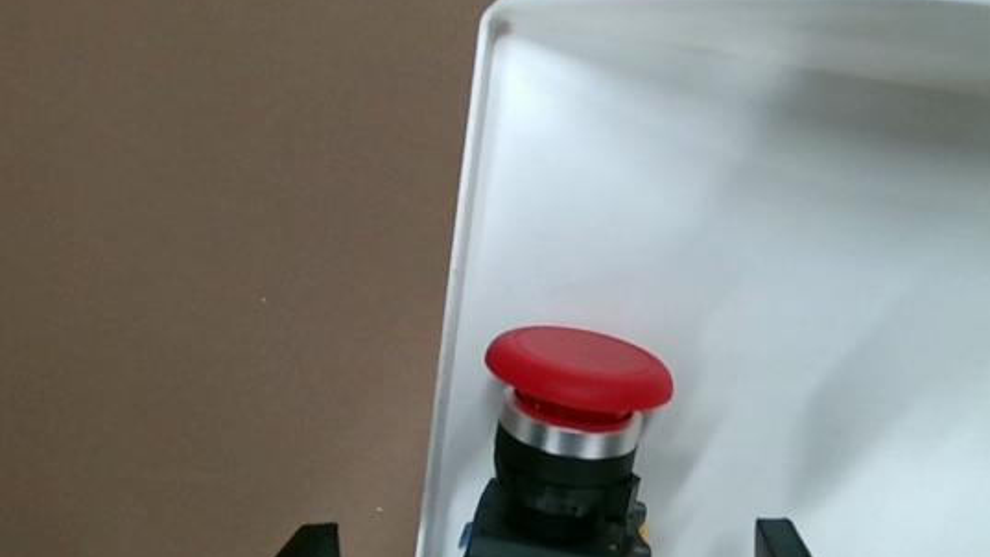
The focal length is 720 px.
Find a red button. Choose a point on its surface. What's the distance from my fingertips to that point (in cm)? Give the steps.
Where the fingertips would meet: at (547, 533), depth: about 16.4 cm
Red button: at (566, 371), depth: about 13.6 cm
Ahead = object depth - fingertip depth = 13.6 - 16.4 = -2.8 cm
Right of the fingertips: about 0.6 cm
Down from the fingertips: about -4.1 cm
Distance = sqrt(ahead^2 + right^2 + down^2) = sqrt((-2.8)^2 + 0.6^2 + (-4.1)^2) = 5.0 cm
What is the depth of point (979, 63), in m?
0.129
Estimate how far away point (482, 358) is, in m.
0.154
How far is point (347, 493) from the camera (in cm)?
33.2
